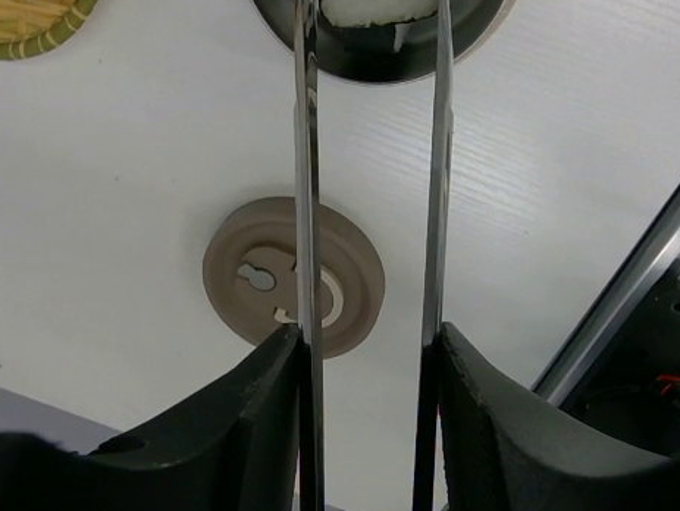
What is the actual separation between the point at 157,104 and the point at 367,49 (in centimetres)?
14.2

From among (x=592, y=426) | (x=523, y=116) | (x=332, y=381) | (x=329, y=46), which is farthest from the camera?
(x=332, y=381)

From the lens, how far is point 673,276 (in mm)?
314

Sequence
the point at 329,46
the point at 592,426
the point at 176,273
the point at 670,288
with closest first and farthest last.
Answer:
the point at 329,46 → the point at 670,288 → the point at 592,426 → the point at 176,273

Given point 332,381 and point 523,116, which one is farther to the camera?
point 332,381

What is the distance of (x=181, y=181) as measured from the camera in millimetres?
356

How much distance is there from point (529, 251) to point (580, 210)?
0.124 ft

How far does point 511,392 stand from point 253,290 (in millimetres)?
286

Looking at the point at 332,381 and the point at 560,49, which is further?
the point at 332,381

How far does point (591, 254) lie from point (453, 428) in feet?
0.810

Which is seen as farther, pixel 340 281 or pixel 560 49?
pixel 340 281

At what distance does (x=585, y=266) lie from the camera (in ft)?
1.068

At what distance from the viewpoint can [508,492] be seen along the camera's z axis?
0.062 meters

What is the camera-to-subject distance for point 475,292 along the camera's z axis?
35.3 centimetres

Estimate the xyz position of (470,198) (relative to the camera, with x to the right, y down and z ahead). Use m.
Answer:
(0.073, -0.031, 0.318)

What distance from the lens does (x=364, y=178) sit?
326 mm

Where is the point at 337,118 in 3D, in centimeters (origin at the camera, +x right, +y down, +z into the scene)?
(-0.1, -7.4, 30.9)

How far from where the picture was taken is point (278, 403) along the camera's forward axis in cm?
10.1

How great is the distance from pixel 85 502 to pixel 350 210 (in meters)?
0.301

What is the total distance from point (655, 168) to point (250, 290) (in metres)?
0.243

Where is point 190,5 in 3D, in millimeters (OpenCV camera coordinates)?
(-75, -126, 292)

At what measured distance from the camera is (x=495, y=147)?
0.298 metres

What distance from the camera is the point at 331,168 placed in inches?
12.86
